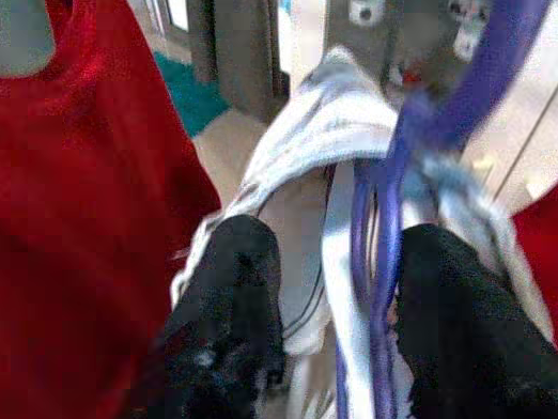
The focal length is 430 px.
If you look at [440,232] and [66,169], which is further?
[66,169]

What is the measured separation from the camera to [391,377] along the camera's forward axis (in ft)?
0.315

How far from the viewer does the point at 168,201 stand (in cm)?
38.4

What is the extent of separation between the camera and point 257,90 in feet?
3.550

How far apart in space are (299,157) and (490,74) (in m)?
0.055

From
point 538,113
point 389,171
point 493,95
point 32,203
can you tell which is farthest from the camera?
point 538,113

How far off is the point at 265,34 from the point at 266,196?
94.6 centimetres

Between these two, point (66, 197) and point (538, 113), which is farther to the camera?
point (538, 113)

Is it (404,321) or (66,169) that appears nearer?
(404,321)

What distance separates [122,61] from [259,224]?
27.4 centimetres

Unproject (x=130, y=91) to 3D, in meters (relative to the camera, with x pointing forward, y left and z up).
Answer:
(0.328, 0.111, 0.089)

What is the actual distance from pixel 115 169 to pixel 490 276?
302mm

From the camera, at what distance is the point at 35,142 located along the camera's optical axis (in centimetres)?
27.2

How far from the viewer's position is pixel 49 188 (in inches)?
11.00

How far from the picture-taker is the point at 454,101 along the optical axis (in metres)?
0.067

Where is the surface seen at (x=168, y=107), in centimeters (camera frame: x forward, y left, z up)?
(36.7, 9.3, 8.6)

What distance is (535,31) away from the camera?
60 mm

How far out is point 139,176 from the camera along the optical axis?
348mm

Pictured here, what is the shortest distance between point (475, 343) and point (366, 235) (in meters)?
0.040

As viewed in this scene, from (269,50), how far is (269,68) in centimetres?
4.8

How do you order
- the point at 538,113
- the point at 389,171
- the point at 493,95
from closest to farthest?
the point at 493,95 < the point at 389,171 < the point at 538,113

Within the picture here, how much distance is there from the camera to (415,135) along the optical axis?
0.260ft

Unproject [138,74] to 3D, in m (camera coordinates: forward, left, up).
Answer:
(0.335, 0.108, 0.104)
